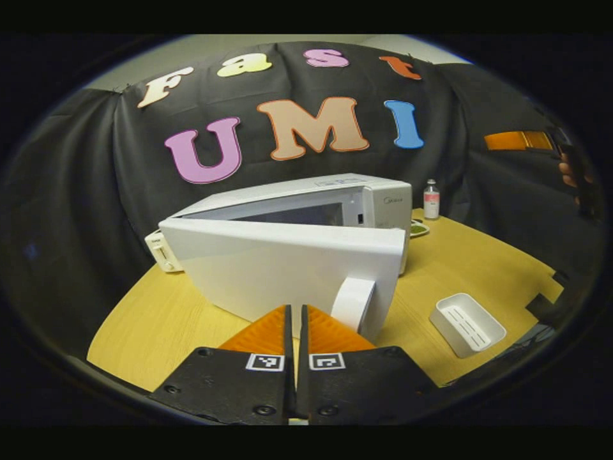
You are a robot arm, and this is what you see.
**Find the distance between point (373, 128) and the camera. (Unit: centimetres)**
About 63.5 centimetres.

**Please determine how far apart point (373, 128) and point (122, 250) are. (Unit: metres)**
About 1.116 metres, straight-line.

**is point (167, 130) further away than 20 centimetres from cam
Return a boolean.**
true

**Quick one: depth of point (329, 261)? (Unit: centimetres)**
Close to 13.9 centimetres.

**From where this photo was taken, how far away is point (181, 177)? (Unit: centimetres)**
I'd estimate 60.9 centimetres.

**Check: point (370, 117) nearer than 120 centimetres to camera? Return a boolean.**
true

